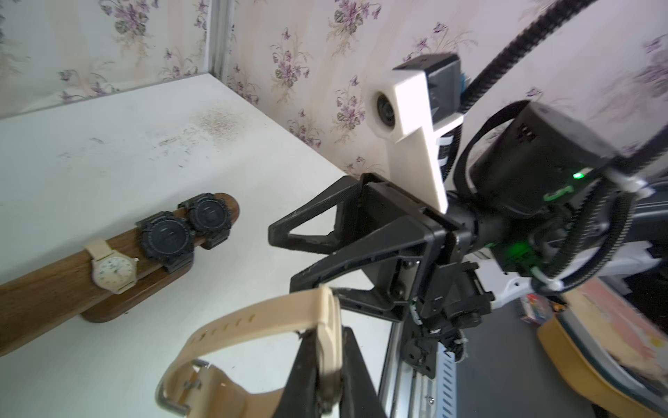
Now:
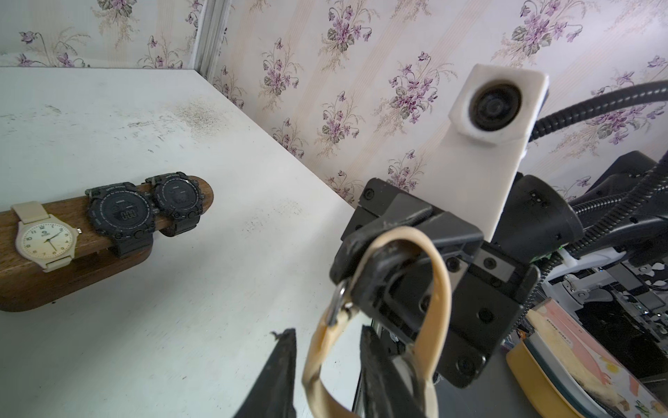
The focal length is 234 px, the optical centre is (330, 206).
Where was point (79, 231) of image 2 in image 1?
[137, 260]
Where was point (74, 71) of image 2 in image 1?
[107, 99]
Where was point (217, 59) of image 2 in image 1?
[228, 58]
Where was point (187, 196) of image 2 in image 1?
[217, 215]
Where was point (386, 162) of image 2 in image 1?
hidden
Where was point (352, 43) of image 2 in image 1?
[361, 23]
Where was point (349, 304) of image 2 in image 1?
moved
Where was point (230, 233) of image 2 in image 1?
[258, 236]
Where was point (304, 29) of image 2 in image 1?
[310, 14]
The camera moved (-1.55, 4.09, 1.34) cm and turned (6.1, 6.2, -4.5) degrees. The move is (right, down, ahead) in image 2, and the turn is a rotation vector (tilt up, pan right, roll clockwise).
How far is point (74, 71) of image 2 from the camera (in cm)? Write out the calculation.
Match in image 1: (107, 99)
Lens distortion: small, but non-square pixels can throw off triangulation
Depth by eye ≈ 42.4 cm
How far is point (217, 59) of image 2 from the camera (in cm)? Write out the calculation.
Match in image 1: (228, 58)
Lens distortion: small, but non-square pixels can throw off triangulation
Depth by eye ≈ 69.6 cm
